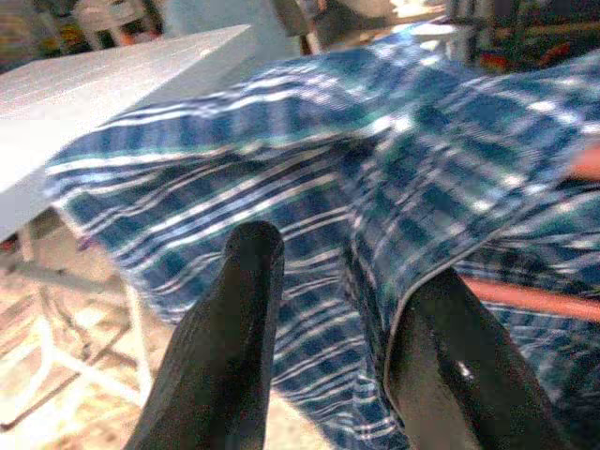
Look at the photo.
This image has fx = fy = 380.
The estimated depth of point column 251, row 346 from the camera is 2.4 in.
From the lens, point column 124, row 225 is about 5.1 in away.
The real-world distance between point column 251, row 346 and point column 124, row 225 is approximately 3.5 in.
Point column 234, row 204 lies at roughly 4.9 in from the camera.
The picture puts point column 133, row 264 at a depth of 5.3 in.
Of point column 329, row 322 and point column 264, row 200, the one in front from the camera's view is point column 264, row 200.
The range from the camera to point column 483, row 209 is 2.9 in.
